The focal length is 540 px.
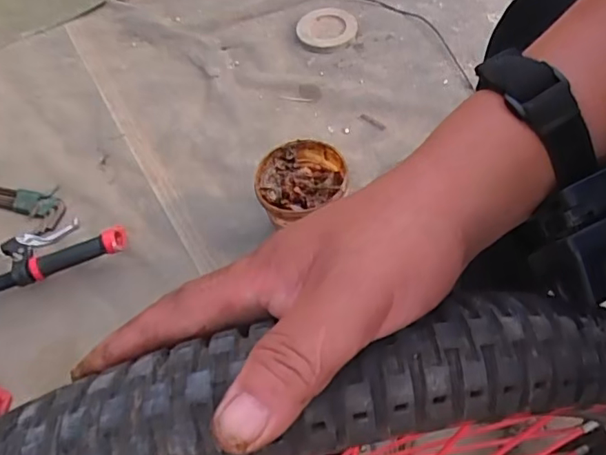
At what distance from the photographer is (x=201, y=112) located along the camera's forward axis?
99.0 centimetres

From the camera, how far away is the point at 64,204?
0.912 meters

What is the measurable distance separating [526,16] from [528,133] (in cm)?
18.6

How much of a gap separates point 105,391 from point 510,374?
148 millimetres

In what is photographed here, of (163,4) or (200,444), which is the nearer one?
(200,444)

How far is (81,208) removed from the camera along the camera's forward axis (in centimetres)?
90.6

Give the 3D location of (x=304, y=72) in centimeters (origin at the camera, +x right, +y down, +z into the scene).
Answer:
(0.4, -30.4, 104.3)

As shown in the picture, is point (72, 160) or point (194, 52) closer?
point (72, 160)

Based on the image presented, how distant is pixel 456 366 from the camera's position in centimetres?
19.9

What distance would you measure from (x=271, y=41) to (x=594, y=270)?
1005 mm

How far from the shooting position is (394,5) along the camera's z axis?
44.78 inches

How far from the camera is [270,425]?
173 millimetres

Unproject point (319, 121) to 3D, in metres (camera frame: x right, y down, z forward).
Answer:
(0.031, -0.192, 0.964)

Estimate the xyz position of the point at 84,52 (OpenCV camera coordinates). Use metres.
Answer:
(-0.441, -0.358, 1.139)

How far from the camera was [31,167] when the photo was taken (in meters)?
0.970

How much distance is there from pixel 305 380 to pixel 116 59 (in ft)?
3.601

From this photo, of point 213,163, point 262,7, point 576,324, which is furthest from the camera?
point 262,7

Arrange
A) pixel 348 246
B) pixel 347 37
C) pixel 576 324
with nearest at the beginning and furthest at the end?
1. pixel 348 246
2. pixel 576 324
3. pixel 347 37

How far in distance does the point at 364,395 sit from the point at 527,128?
4.81 inches

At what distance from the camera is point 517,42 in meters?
0.367

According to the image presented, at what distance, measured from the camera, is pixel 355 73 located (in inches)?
40.25

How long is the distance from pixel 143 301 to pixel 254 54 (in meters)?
0.535

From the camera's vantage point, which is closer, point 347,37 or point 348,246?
point 348,246
